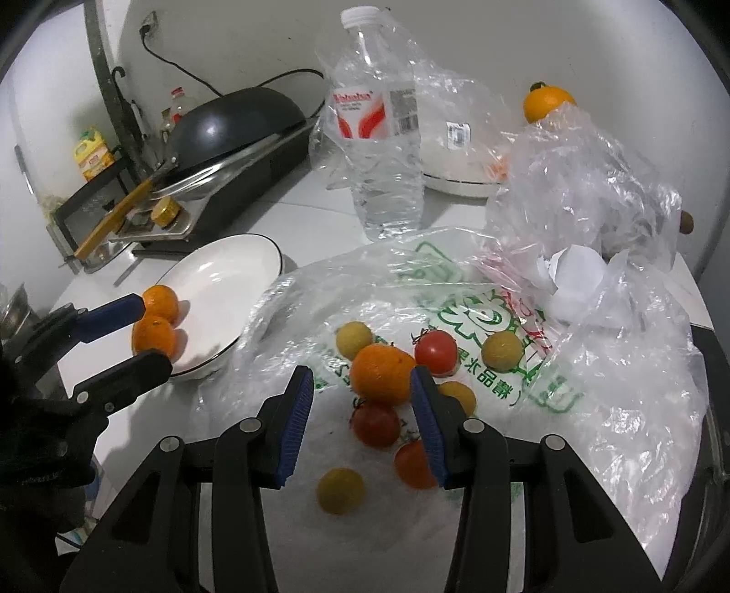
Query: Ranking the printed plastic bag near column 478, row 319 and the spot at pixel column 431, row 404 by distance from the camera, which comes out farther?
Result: printed plastic bag near column 478, row 319
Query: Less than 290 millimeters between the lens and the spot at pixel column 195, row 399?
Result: yes
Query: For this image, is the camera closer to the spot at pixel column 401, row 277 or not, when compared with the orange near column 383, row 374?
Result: no
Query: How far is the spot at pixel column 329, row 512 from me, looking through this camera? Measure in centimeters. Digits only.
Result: 11
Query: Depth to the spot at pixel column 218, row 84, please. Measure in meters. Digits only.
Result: 0.52
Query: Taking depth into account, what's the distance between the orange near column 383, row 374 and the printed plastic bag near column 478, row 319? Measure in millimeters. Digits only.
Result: 97
